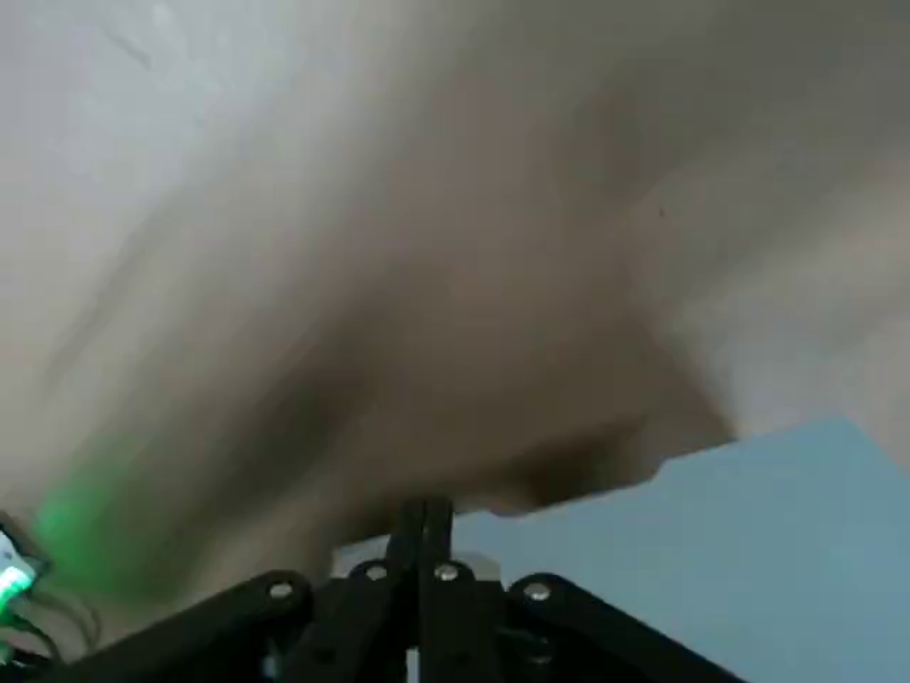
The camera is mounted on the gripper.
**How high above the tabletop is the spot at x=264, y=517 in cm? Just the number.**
0.0

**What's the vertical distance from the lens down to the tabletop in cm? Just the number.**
38.7

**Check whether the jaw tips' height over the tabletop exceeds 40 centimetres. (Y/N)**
N

